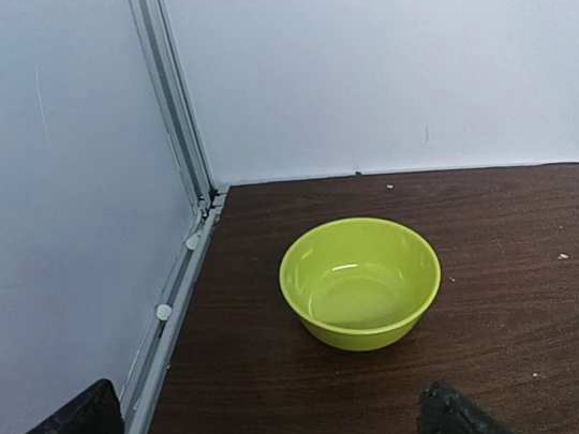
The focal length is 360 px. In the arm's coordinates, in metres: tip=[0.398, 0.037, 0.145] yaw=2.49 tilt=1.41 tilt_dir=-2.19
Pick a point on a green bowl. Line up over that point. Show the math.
Green bowl: at (360, 278)
Going straight down, the gripper lands: below the picture
Offset right in the picture ≈ 0.053 m
Offset up in the picture ≈ 0.163 m
Picture right, in the arm's axes = (cos(yaw), sin(yaw)) = (cos(2.49), sin(2.49)) = (-0.795, 0.606)
Picture up, in the arm's axes = (-sin(yaw), cos(yaw)) = (-0.606, -0.795)
Move = offset right * picture right + offset up * picture up = 0.053 * (-0.795, 0.606) + 0.163 * (-0.606, -0.795) = (-0.141, -0.097) m
Target = tip + move = (0.398, 0.037) + (-0.141, -0.097) = (0.257, -0.060) m
Length of the move = sqrt((-0.141)^2 + (-0.097)^2) = 0.171 m
Lined up already (within 0.02 m)? 0.171 >= 0.02, so no
